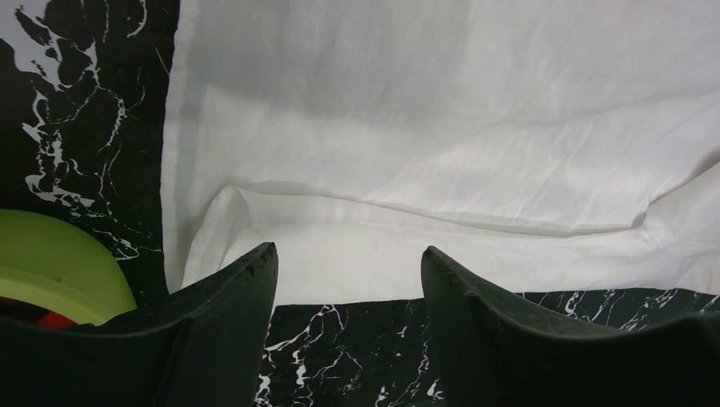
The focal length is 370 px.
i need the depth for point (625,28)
About 0.200m
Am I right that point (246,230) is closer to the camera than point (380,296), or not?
Yes
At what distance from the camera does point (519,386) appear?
About 0.063m
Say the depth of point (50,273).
About 0.151m
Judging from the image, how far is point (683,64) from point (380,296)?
About 0.249m
